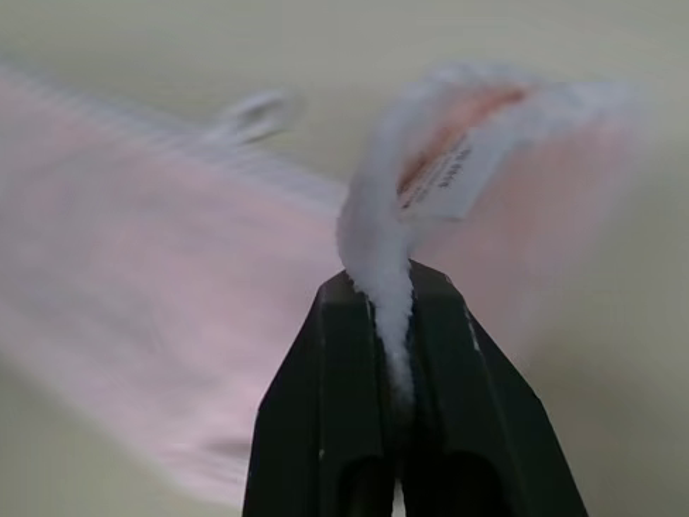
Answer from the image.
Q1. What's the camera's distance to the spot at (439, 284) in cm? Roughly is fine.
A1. 8

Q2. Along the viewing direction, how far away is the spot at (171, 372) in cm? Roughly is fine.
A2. 19

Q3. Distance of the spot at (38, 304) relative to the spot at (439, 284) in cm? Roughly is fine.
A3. 19

